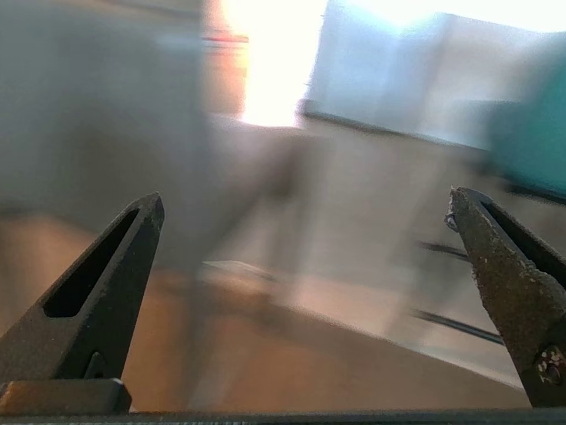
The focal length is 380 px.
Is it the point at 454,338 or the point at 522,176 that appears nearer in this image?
the point at 522,176

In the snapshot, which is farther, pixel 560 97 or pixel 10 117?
pixel 560 97

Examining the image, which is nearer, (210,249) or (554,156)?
(210,249)

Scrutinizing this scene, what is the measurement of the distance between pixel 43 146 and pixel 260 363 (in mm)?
747

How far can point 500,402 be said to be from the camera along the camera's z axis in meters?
0.966

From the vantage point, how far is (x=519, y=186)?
0.765m

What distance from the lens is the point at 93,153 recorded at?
36.6 cm

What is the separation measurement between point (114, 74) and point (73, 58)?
0.137 feet

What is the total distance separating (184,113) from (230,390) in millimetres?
756

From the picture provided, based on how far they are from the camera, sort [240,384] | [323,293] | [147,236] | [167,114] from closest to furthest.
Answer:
[147,236]
[167,114]
[240,384]
[323,293]

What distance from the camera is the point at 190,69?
294mm

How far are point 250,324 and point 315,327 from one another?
0.597ft

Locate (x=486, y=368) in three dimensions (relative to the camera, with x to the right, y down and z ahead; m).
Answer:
(0.556, 0.425, 1.041)

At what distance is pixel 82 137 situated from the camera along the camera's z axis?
362 millimetres

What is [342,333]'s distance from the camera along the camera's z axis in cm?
107.0

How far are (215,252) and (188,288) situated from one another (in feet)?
0.174

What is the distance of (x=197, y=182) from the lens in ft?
1.134

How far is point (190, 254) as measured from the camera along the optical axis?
0.390 metres

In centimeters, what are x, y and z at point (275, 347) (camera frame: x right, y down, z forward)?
(-1.9, 35.4, 99.9)

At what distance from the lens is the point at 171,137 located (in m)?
0.328

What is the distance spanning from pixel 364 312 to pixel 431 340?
7.91 inches

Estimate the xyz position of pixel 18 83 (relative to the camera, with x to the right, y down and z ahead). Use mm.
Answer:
(-249, -122, 357)

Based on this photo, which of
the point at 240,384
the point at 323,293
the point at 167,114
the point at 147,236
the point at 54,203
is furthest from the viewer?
the point at 323,293
